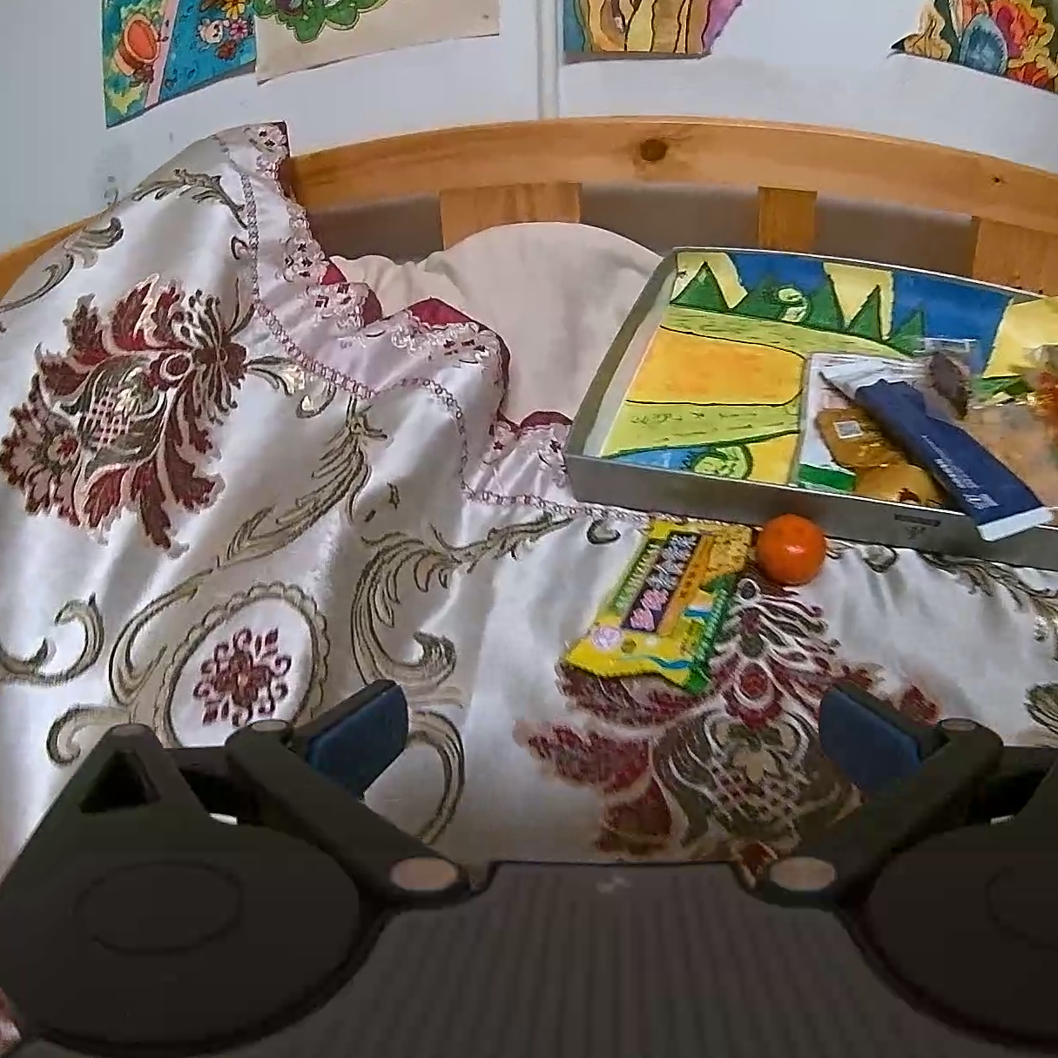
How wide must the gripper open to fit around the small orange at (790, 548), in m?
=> Approximately 0.034 meters.
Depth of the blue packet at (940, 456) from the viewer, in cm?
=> I'd say 29.9 centimeters.
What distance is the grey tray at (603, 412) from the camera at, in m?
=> Looks like 0.387 meters.
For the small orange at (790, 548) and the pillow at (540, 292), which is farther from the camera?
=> the pillow
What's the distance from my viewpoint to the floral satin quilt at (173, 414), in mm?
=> The floral satin quilt at (173, 414) sits about 274 millimeters away.
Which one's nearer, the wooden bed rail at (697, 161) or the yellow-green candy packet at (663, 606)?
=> The yellow-green candy packet is in front.
